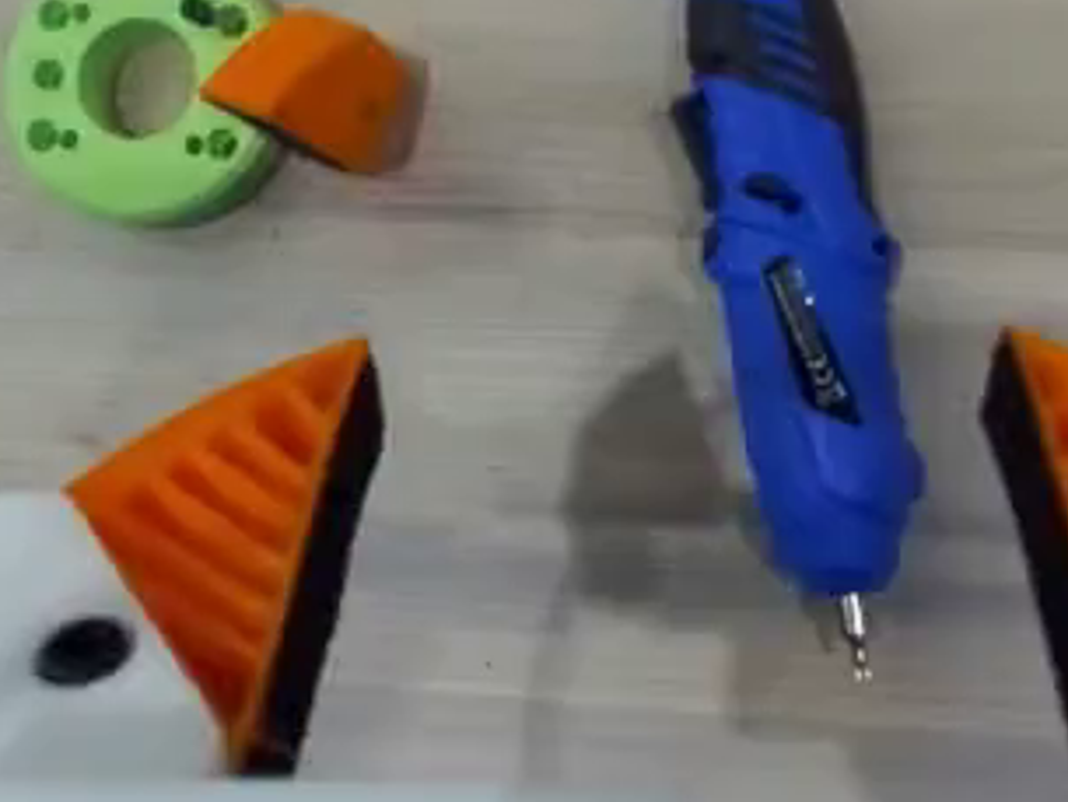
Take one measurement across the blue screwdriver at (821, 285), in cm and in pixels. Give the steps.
Physical size ≈ 5.2 cm
Endpoints: (721, 308), (899, 268)
Apparent size = √((899 − 721)² + (308 − 268)²) = 182 px
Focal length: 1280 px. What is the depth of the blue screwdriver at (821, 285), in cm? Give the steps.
Distance from the camera = focal length × physical size ÷ apparent size = 1280 × 5.2 ÷ 182 = 36.6 cm
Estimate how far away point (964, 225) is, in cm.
39.5
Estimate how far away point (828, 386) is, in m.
0.35
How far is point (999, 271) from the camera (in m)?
0.39
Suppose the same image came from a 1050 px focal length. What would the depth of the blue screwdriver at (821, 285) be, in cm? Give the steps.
Distance from the camera = focal length × physical size ÷ apparent size = 1050 × 5.2 ÷ 182 = 30.0 cm
